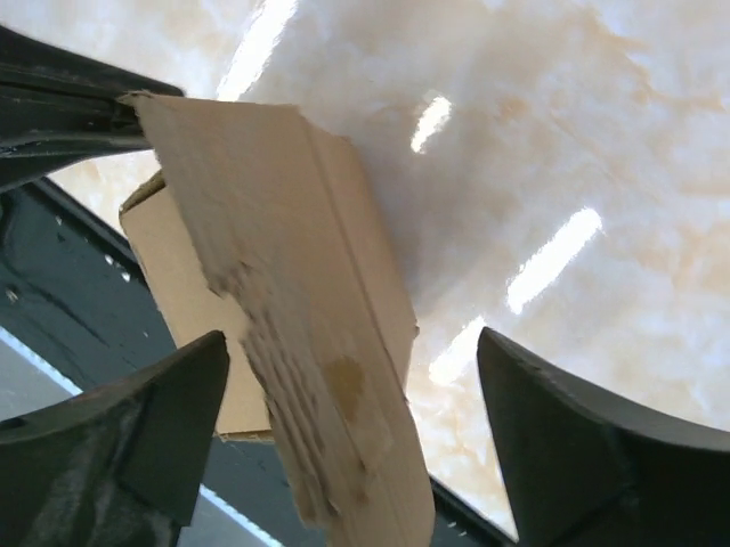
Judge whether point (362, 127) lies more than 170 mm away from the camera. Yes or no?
yes
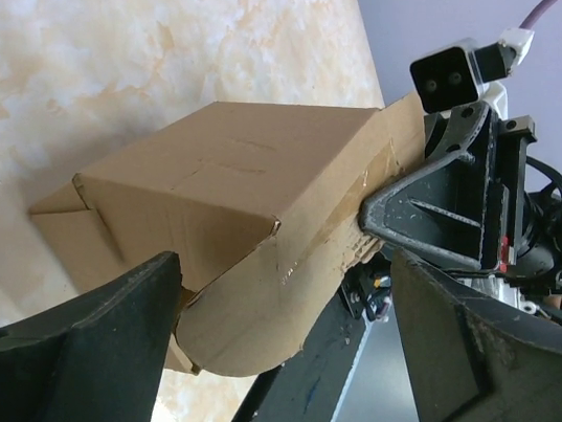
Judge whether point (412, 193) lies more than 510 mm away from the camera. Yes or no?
no
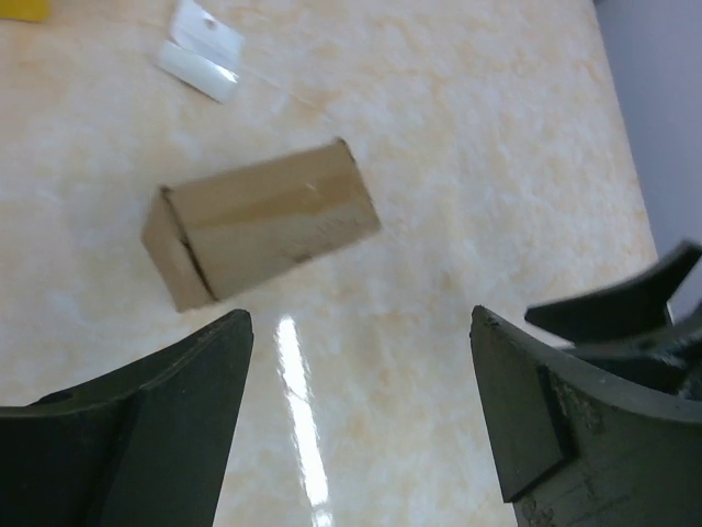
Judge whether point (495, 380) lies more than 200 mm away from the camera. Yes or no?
no
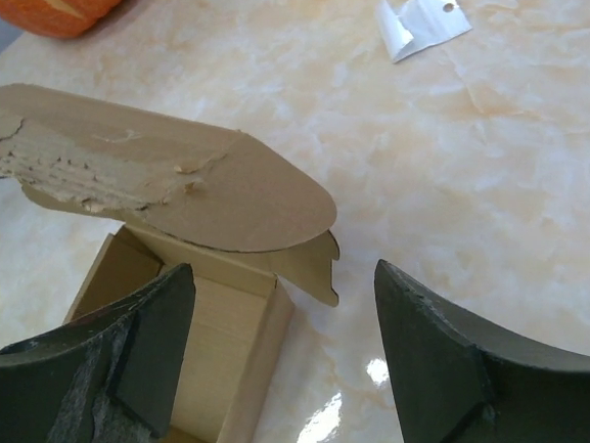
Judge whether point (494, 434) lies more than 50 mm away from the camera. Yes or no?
yes
